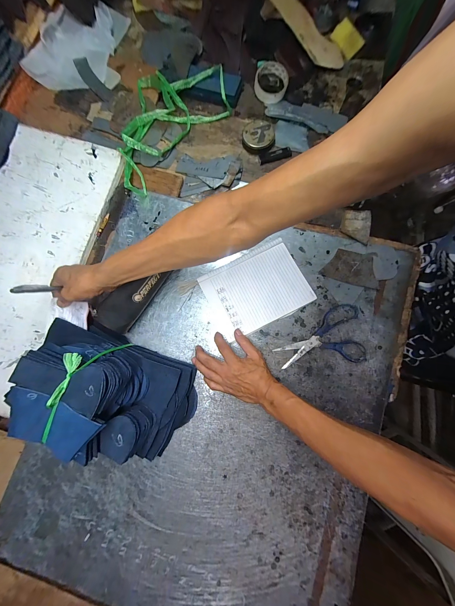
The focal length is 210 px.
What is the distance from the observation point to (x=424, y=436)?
3.977 ft

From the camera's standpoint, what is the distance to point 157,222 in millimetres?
476

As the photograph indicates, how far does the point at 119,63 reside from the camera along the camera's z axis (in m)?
0.562

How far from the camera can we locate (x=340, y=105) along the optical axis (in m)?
0.560

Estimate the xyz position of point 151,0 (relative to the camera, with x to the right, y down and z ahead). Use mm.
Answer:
(-209, -836, 580)

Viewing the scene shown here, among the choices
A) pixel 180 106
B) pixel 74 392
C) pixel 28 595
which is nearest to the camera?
pixel 74 392

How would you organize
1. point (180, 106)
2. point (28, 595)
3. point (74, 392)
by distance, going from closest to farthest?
1. point (74, 392)
2. point (28, 595)
3. point (180, 106)

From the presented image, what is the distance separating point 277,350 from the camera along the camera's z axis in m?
0.419

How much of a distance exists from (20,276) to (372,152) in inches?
24.17

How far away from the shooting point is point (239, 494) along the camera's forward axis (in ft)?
1.244

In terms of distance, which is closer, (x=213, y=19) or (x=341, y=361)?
(x=341, y=361)

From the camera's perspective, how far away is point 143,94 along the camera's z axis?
556 millimetres

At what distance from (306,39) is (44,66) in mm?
671

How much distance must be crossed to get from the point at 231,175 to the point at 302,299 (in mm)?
341

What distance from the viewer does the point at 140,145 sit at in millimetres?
495

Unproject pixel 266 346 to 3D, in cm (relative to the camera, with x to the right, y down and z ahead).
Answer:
(7.8, 8.8, 42.2)

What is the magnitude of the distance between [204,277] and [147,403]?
25.4 cm

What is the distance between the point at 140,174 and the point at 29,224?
0.857ft

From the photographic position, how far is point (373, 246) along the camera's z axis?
1.411 ft

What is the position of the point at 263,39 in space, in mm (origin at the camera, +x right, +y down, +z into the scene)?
(93, -684, 544)

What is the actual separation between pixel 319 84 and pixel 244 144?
29.8 cm

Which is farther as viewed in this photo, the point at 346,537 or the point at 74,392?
the point at 346,537
